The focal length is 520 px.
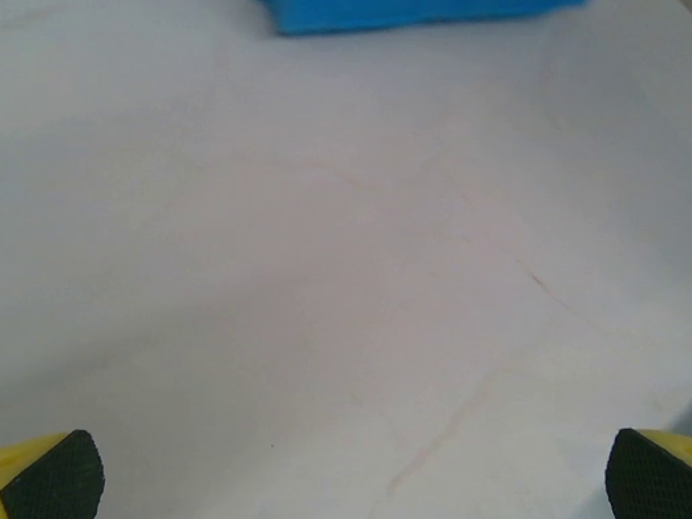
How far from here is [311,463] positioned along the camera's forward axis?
25.5cm

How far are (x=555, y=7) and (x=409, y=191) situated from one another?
260mm

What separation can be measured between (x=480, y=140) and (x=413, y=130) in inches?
2.17

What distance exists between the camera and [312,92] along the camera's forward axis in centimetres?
36.7

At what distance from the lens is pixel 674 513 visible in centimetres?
7.6

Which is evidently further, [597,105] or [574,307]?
[597,105]

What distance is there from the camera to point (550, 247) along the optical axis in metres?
0.367

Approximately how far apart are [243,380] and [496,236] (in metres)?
0.196

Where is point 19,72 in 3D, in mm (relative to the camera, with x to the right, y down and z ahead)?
(-194, -111, 306)

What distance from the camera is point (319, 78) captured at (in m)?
0.375

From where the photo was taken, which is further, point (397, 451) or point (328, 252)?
point (328, 252)

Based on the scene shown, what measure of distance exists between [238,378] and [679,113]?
1.580ft

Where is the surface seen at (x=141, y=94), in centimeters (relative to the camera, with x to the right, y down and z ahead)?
(-12.8, -10.3, 32.4)

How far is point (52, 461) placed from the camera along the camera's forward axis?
3.16 inches

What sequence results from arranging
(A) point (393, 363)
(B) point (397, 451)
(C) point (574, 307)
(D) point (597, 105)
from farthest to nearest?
(D) point (597, 105) → (C) point (574, 307) → (A) point (393, 363) → (B) point (397, 451)

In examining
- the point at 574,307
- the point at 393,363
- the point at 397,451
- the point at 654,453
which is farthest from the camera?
the point at 574,307

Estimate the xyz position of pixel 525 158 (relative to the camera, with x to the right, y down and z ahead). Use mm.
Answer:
(138, -77, 401)

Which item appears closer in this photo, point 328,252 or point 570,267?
point 328,252

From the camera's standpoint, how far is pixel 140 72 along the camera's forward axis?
13.07 inches

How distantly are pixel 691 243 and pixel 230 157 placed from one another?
363 millimetres

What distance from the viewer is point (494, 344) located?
317 mm

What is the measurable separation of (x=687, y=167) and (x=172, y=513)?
0.483 meters

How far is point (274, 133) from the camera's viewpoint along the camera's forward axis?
1.117ft
